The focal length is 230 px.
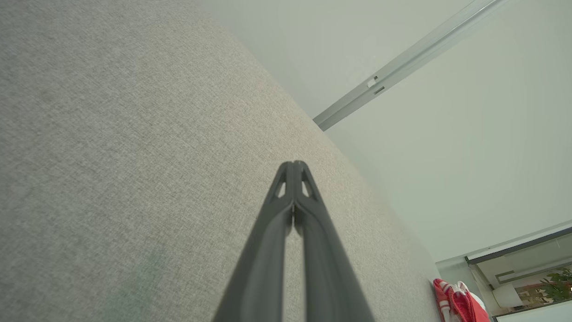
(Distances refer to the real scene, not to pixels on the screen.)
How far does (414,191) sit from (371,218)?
2.089 feet

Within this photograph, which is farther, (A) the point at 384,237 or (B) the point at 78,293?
(A) the point at 384,237

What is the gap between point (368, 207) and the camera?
42.7 centimetres

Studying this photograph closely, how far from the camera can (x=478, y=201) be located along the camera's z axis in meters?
0.890

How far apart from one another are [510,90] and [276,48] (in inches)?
28.27

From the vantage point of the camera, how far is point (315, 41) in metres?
0.649

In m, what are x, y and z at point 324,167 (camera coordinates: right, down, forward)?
(0.062, 0.010, 0.364)

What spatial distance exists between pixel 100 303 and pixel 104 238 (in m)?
0.034

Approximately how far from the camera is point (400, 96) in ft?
2.334

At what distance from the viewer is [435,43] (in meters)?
0.605

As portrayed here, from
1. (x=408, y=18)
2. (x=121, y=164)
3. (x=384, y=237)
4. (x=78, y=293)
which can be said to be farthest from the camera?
(x=408, y=18)

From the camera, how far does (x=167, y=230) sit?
153 mm

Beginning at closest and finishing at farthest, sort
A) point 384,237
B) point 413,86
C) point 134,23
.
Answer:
point 134,23, point 384,237, point 413,86

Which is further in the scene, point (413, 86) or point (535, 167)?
point (535, 167)

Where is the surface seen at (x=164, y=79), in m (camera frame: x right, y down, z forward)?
(-0.114, -0.077, 0.209)

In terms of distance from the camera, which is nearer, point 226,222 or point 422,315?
point 226,222

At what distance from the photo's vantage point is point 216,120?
0.233 m

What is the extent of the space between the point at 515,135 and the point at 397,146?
375 mm

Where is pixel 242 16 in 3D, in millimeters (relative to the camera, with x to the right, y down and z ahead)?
(-126, -423, 643)

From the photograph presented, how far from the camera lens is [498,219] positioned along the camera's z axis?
923 mm

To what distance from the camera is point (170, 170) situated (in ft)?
0.565

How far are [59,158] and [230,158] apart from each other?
4.82 inches

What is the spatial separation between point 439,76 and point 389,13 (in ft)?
0.804
